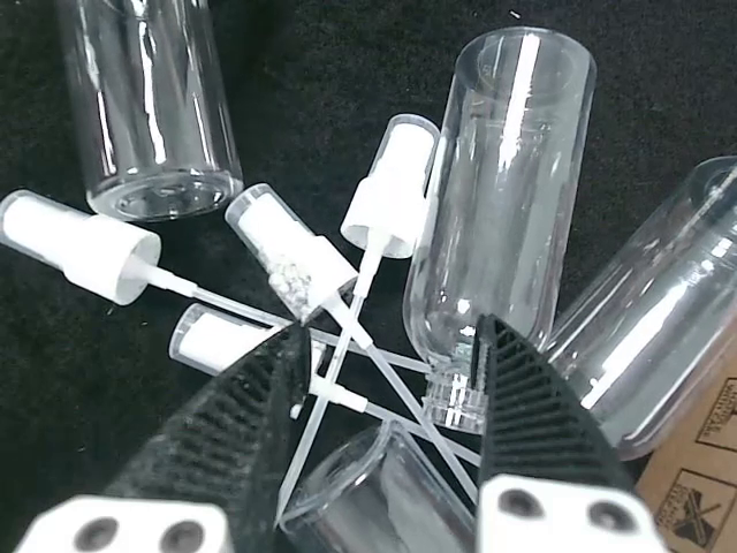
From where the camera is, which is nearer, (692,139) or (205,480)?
(205,480)

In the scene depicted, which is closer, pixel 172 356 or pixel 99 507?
pixel 99 507

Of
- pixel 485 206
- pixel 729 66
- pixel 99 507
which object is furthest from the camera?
pixel 729 66

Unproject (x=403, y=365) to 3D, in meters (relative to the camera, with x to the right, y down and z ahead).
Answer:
(0.014, 0.033, 0.181)

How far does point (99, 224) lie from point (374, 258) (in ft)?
0.286

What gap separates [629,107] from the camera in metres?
0.198

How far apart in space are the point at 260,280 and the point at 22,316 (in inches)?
3.08

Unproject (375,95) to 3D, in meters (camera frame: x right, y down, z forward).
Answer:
(0.005, -0.066, 0.196)

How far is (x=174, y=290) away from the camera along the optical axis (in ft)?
0.576

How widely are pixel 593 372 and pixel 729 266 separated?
0.184 feet

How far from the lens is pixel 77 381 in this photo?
171 millimetres

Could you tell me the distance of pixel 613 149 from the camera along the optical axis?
0.196 meters

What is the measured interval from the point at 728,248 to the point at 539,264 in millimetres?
69

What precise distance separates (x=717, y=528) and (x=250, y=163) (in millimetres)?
181

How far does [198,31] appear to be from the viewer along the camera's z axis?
17.8cm

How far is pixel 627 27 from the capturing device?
0.672 ft

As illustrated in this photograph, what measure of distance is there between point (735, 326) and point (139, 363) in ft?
0.632

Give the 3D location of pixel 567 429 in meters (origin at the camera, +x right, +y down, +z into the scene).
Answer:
(0.037, 0.029, 0.095)

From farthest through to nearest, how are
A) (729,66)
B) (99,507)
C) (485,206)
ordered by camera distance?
1. (729,66)
2. (485,206)
3. (99,507)

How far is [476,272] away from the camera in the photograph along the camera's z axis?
14.9 cm

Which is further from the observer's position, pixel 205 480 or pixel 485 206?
pixel 485 206

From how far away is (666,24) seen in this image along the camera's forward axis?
0.209 meters

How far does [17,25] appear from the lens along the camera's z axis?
0.631 feet
